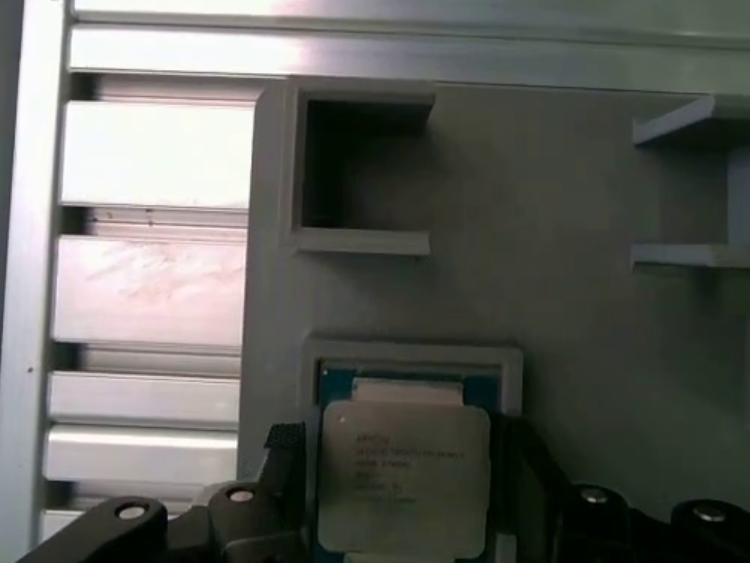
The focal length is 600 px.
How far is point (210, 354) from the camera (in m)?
0.174
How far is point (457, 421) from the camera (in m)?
0.151
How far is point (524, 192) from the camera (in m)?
0.168
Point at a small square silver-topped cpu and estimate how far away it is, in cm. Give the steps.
Location: (403, 467)
Edge pixels: (320, 476), (489, 485)
Span in the image = √((489 − 320)² + (485 − 476)²) = 169 px
True span ≈ 4.3 cm
Depth = focal length × true span ÷ span in the image = 600 × 4.3 ÷ 169 = 15.3 cm
